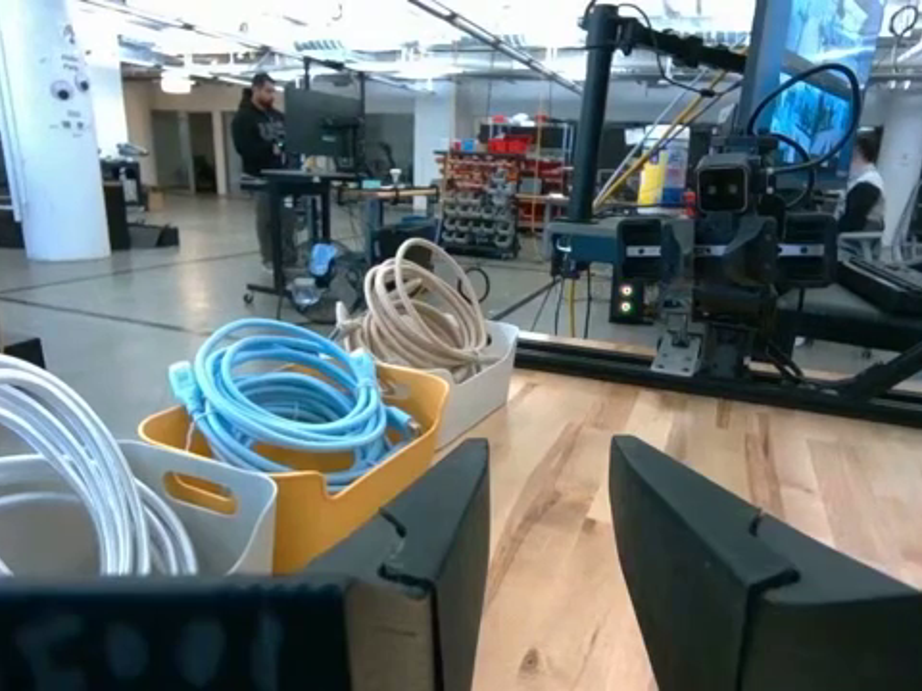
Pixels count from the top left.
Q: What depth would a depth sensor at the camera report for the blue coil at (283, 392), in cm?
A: ~43.7 centimeters
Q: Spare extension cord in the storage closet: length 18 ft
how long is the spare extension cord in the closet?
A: 18 ft
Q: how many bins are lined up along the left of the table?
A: three
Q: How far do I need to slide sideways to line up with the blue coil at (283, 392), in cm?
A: Left by 15.9 centimeters
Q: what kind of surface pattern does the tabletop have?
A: wood grain planks
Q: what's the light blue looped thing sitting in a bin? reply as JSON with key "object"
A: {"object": "coiled cable"}
